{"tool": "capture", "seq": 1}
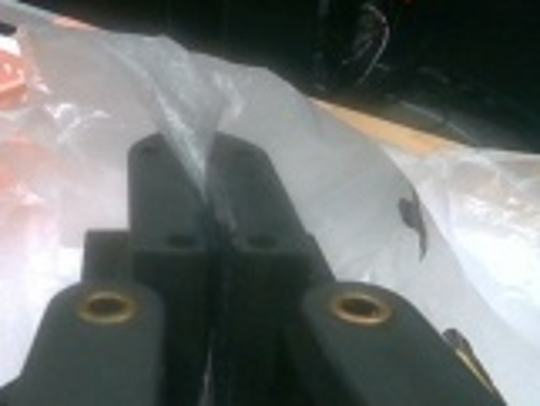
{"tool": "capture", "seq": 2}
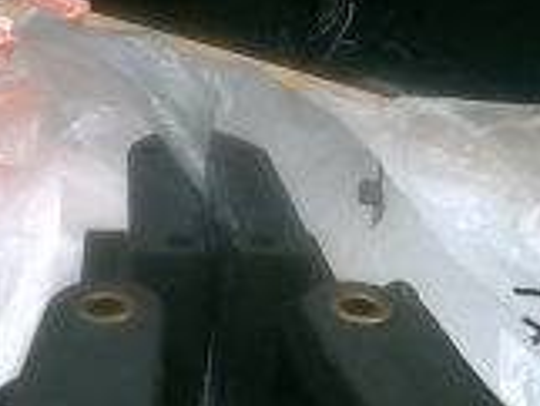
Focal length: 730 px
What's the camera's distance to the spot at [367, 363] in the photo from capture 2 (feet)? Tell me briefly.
0.2ft from the camera.
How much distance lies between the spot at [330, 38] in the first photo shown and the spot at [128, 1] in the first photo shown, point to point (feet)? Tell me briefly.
My estimate is 1.9ft.
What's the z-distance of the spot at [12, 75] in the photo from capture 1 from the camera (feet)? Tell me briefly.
Close to 1.6ft.
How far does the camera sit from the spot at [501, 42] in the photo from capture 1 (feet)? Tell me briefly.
Around 6.4ft.
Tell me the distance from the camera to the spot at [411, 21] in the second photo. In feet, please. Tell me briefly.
Around 6.8ft.
